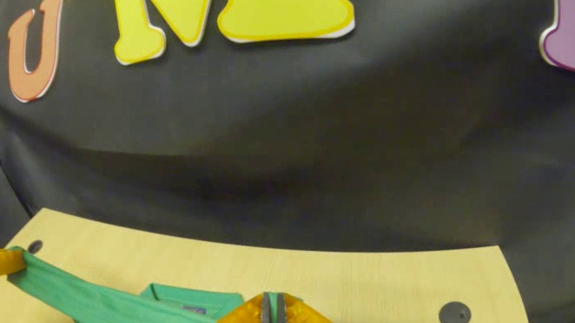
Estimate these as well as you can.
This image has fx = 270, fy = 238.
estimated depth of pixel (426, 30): 214 mm
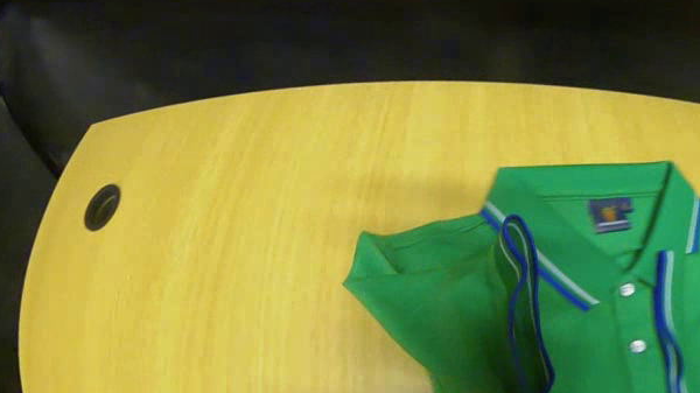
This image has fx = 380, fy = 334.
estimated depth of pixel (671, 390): 102 mm
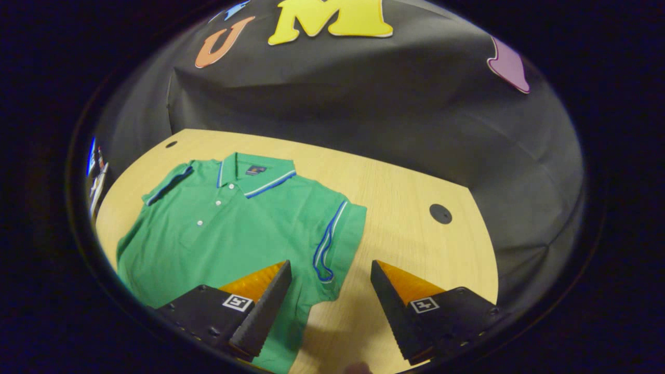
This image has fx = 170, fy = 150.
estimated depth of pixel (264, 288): 90 mm
